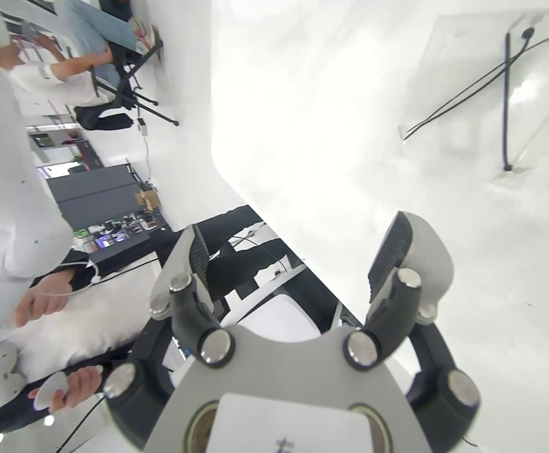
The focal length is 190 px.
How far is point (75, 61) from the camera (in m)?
1.324
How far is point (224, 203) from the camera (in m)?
2.019
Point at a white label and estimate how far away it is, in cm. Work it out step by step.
Location: (248, 424)
Opposite edges: (214, 423), (368, 423)
Size in pixels = 368 - 214 = 154 px
Real size ≈ 3.5 cm
Distance = focal length × real size / size in pixels = 190 × 3.5 / 154 = 4.3 cm
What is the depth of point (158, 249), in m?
0.694
